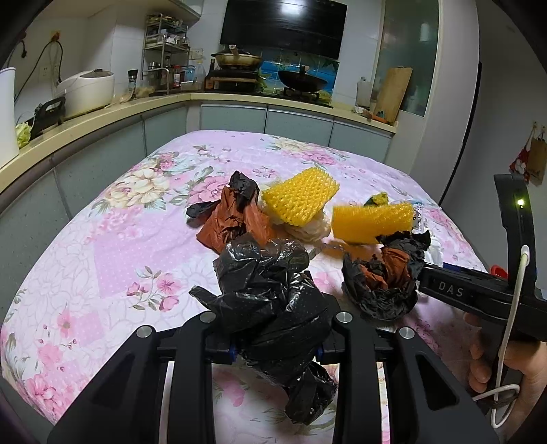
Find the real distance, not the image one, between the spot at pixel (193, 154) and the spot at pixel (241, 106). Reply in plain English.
roughly 30.6in

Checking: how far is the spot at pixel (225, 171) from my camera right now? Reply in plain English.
12.7in, roughly.

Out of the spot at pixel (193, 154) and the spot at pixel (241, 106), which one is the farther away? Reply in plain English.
The spot at pixel (241, 106) is farther.

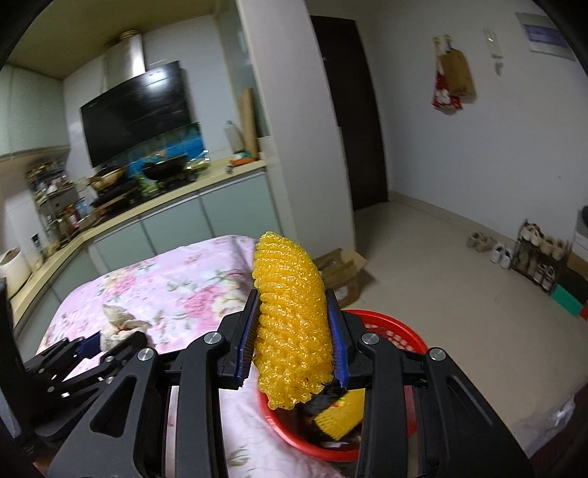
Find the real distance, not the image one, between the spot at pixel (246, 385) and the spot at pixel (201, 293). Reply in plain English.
roughly 8.1in

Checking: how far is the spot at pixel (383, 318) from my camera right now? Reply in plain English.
10.8in, roughly.

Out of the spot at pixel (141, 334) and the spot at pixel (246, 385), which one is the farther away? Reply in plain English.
The spot at pixel (246, 385) is farther.

